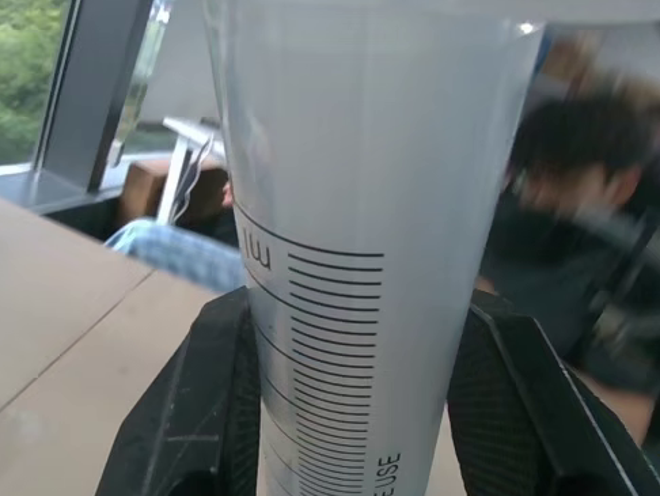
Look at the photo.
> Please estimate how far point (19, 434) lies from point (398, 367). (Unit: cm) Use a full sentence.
The estimated distance from point (398, 367) to point (19, 434) is 27.4 centimeters.
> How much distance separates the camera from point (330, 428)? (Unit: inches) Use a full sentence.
Measured from the camera, point (330, 428) is 3.1 inches away.
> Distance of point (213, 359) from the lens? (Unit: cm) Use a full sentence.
The range from the camera to point (213, 359) is 6.9 centimeters.
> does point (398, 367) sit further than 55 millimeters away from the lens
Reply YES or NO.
YES.
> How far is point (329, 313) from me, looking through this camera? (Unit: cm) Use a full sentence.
The z-distance from the camera to point (329, 313) is 6.6 centimeters.
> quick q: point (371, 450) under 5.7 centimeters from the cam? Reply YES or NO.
NO.
